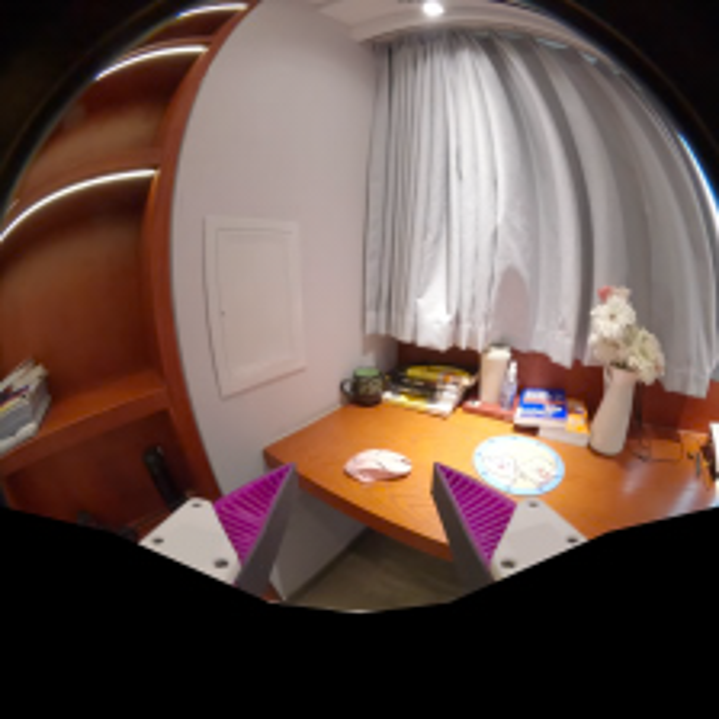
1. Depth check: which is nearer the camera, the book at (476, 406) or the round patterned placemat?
the round patterned placemat
